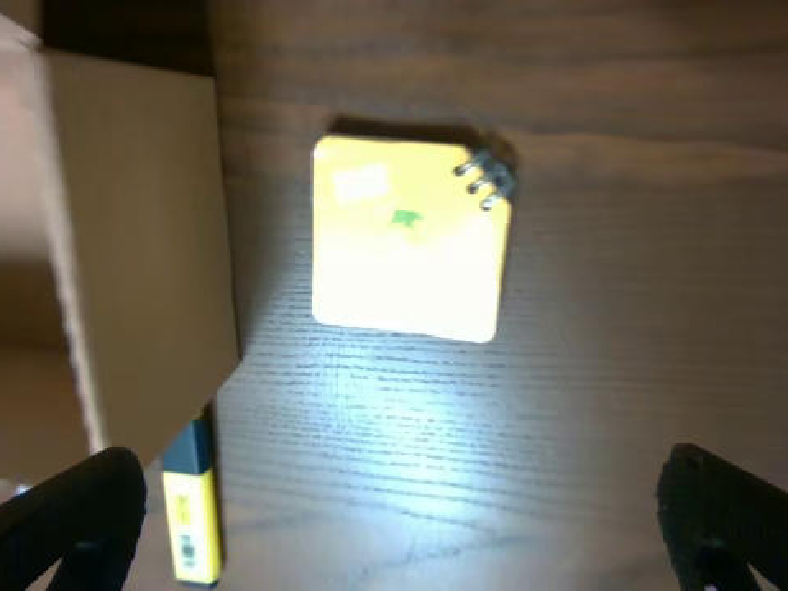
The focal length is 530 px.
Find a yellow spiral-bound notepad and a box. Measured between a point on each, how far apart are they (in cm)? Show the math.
Yellow spiral-bound notepad: at (409, 196), depth ~ 21.6 cm
Box: at (12, 163), depth ~ 24.2 cm
Difference in the image plane ~ 18.3 cm
Depth difference = 24.2 - 21.6 = 2.6 cm
Total distance = sqrt(difference in the image plane**2 + depth difference**2) = sqrt(18.3**2 + 2.6**2) = 18.5 cm
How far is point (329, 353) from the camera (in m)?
0.254
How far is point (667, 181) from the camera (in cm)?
20.9
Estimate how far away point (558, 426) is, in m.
0.250
